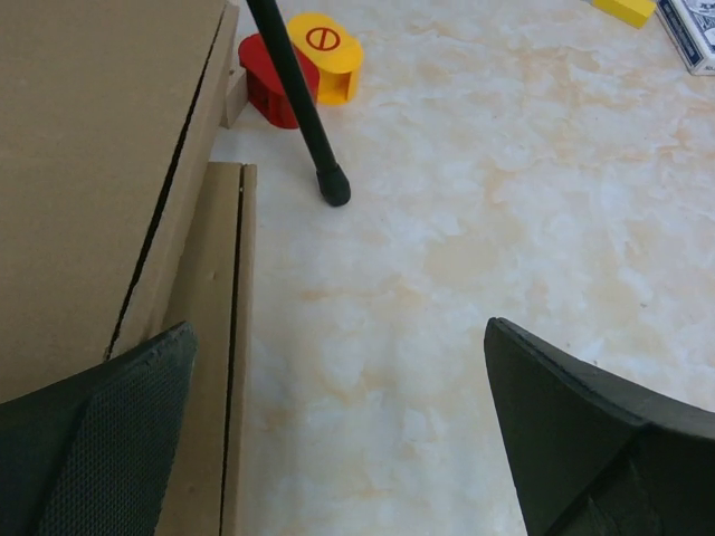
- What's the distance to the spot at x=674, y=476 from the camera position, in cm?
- The camera is 6.5 cm from the spot at x=674, y=476.
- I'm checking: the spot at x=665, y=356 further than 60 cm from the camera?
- no
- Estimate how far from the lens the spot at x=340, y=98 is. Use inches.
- Looks like 13.8 in.
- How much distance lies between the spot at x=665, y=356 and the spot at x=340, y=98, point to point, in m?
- About 0.272 m.
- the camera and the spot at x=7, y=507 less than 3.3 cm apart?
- no
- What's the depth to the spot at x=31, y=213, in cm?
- Around 14.2 cm.
